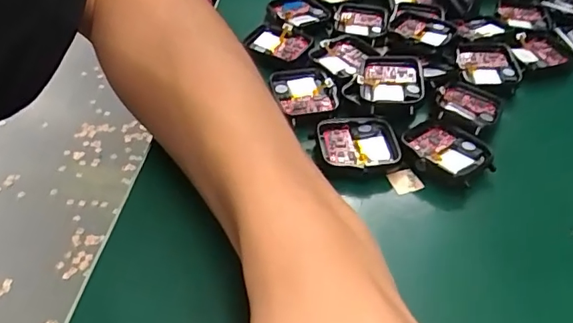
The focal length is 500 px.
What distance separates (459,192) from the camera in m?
0.260

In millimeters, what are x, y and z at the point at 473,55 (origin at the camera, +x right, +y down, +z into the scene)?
(124, -70, 335)

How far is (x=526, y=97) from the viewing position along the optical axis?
1.025 feet

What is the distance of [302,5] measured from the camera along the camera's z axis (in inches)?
14.83

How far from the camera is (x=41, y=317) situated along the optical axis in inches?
39.59

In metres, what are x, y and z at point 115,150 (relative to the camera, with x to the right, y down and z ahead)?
(-0.457, -0.030, 1.346)

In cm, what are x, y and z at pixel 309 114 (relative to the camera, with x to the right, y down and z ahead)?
(1.3, -2.7, 28.9)

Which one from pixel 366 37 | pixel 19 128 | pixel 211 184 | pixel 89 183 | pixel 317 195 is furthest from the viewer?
pixel 19 128

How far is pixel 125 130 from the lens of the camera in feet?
4.824

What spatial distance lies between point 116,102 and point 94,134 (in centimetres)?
21.2

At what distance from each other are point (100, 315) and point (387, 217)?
0.148 meters

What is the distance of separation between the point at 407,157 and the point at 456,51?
0.110 m

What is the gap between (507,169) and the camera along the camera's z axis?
26.8 centimetres

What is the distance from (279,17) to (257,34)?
2.8cm

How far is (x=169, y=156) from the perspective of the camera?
25.7cm

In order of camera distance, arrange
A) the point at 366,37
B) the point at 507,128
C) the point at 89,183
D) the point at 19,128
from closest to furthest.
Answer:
the point at 507,128
the point at 366,37
the point at 89,183
the point at 19,128

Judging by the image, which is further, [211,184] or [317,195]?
[211,184]

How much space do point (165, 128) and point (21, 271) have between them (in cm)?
98.6

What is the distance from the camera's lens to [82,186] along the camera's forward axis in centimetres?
125.8

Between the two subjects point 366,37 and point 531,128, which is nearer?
point 531,128

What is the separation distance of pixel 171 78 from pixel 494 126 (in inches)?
7.04

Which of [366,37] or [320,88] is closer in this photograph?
[320,88]

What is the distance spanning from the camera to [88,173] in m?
1.322
